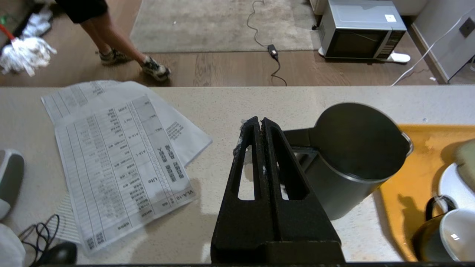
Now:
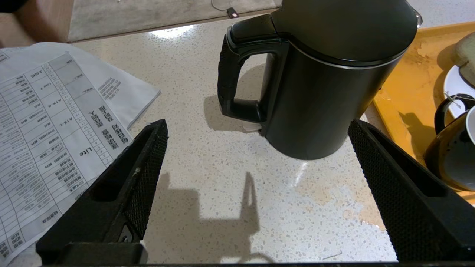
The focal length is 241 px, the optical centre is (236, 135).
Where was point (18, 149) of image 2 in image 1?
[105, 168]
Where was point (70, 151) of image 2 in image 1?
[142, 177]
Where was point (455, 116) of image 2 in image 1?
[443, 210]
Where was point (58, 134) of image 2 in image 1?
[134, 162]
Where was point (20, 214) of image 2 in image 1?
[103, 219]
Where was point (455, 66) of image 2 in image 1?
[454, 164]
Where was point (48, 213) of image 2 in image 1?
[122, 223]
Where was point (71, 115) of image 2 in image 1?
[144, 148]
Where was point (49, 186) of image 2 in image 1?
[124, 202]
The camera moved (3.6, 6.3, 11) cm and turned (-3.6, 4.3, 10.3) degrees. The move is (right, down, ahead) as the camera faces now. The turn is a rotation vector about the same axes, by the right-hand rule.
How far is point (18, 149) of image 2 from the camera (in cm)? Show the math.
Match in image 1: (105, 168)
Lens distortion: small
Without the rotation = (105, 168) rotated by (3.6, -4.3, -10.3) degrees = (89, 179)
Disparity in x = 89 - 18 = 71 px
Pixels from centre = 89 - 236 = -147 px
Depth = (focal length × move right - pixels from centre × move ahead) / disparity = (241 × 3.6 - (-147) × 11) / 71 = (867.6 - (-1617)) / 71 = 2484.6 / 71 = 35.0 cm
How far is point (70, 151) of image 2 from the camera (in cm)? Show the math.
Match in image 1: (142, 177)
Lens distortion: small
Without the rotation = (142, 177) rotated by (3.6, -4.3, -10.3) degrees = (130, 181)
Disparity in x = 130 - 70 = 60 px
Pixels from centre = 130 - 236 = -106 px
Depth = (focal length × move right - pixels from centre × move ahead) / disparity = (241 × 3.6 - (-106) × 11) / 60 = (867.6 - (-1166)) / 60 = 2033.6 / 60 = 33.9 cm
